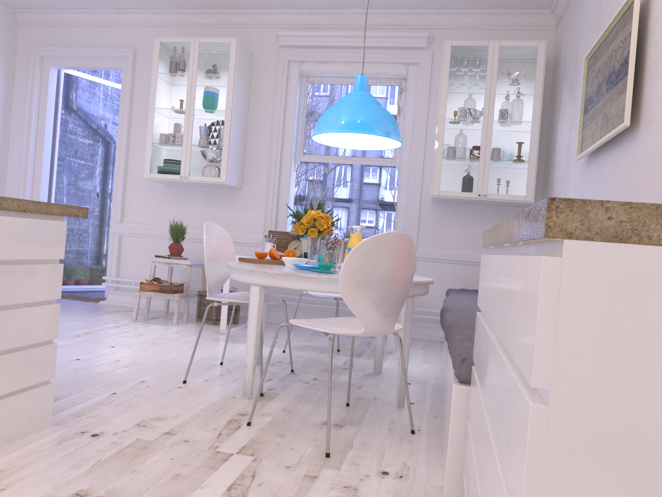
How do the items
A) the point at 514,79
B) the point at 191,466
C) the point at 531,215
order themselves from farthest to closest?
the point at 514,79 > the point at 191,466 > the point at 531,215

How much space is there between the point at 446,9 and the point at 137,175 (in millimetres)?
3323

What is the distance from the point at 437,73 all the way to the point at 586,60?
1.89m

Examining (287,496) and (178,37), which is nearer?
(287,496)

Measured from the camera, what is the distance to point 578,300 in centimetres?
62

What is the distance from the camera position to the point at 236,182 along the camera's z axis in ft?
17.6

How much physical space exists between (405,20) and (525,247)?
477cm

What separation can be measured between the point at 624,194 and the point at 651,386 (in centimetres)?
233

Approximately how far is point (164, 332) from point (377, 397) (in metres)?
2.05

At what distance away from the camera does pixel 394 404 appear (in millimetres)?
2875

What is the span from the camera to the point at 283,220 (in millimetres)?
5455

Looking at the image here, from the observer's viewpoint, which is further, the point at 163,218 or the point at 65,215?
the point at 163,218

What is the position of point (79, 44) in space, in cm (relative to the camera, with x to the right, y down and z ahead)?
(-257, -208, 585)

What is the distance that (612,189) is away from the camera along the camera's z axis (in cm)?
287

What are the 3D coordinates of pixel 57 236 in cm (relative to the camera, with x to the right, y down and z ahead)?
(-104, -5, 219)

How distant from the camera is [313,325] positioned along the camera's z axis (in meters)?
2.30

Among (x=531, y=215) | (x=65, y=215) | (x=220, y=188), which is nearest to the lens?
(x=531, y=215)

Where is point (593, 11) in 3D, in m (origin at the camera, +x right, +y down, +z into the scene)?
(1.65, -1.49, 3.60)

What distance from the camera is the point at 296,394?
291 cm

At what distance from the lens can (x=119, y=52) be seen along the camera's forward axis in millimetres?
5741

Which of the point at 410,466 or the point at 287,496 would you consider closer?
the point at 287,496

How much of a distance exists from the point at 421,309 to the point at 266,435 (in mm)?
3039

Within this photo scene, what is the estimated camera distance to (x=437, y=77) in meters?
5.16
